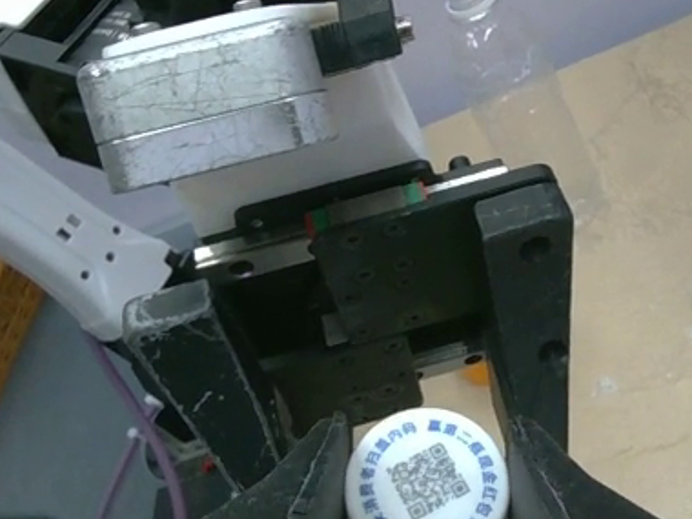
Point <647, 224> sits 55.1 centimeters from the camera.
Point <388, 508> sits 12.3 centimeters from the camera.
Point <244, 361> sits 20.0 centimeters from the camera.
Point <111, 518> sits 63.0 centimeters from the camera.
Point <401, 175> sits 19.3 centimeters from the camera.
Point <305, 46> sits 14.1 centimeters from the camera.
